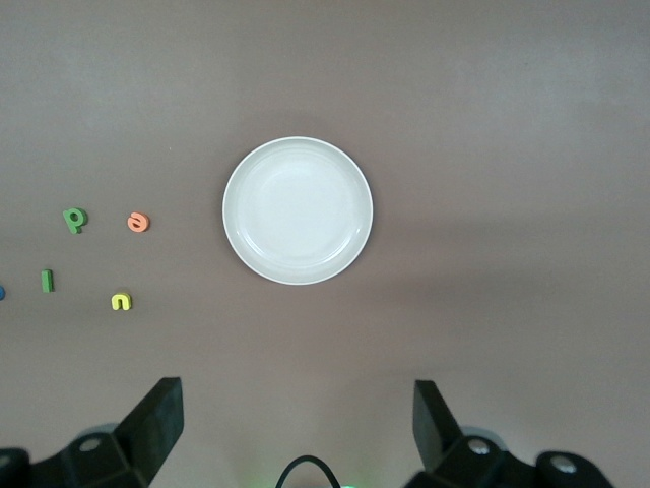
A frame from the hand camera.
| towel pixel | Not in this picture |
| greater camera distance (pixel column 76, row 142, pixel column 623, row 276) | Pixel column 623, row 276 |
